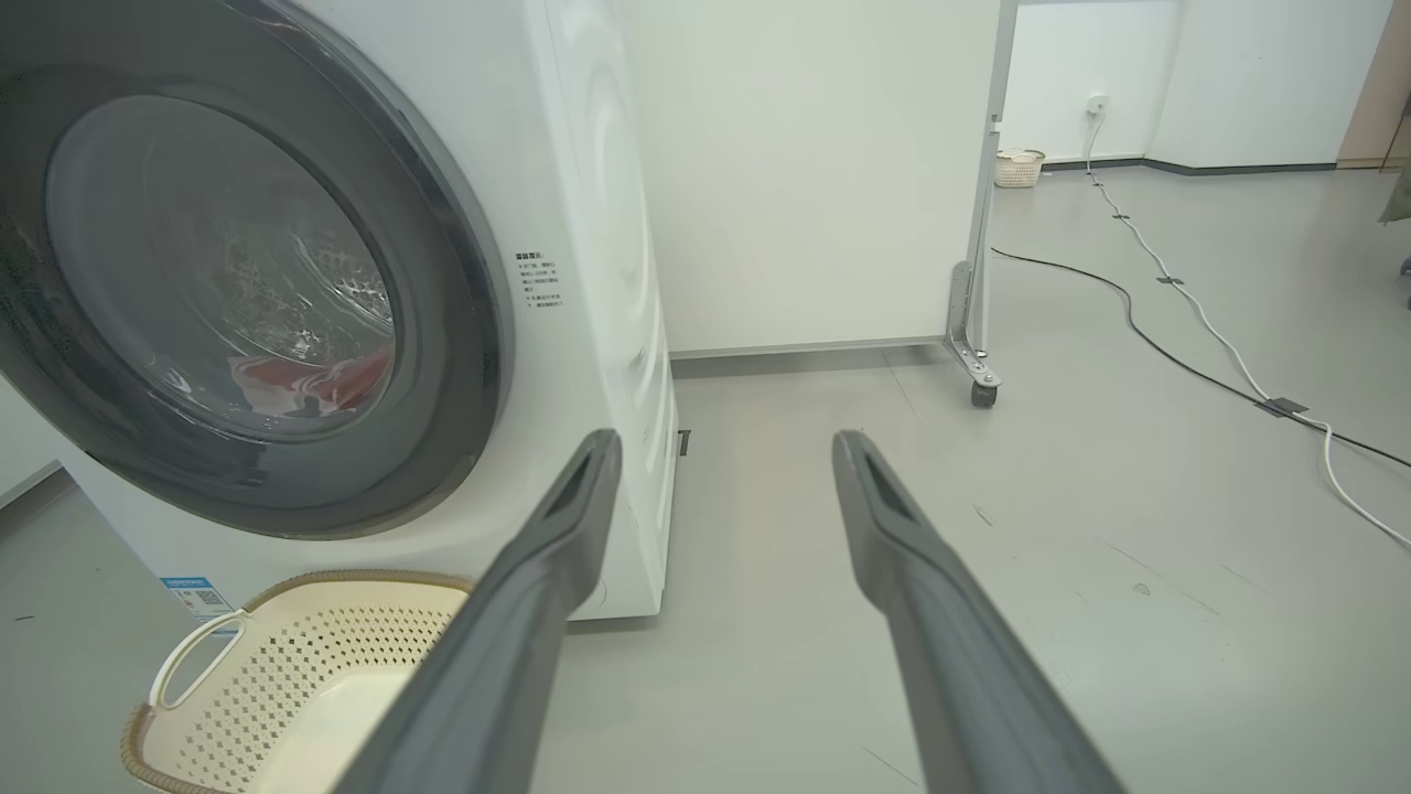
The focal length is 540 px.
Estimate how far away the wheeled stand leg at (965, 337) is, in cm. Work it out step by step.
True span ≈ 25.1 cm
Edge pixels: (952, 279), (982, 407)
Span in pixels = sqrt((982 - 952)^2 + (407 - 279)^2) = 131 px
Depth = focal length * true span / span in pixels = 540 * 25.1 / 131 = 103.5 cm
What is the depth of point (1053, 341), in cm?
118.5
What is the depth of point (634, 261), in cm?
66.9
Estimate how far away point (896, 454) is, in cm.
89.6
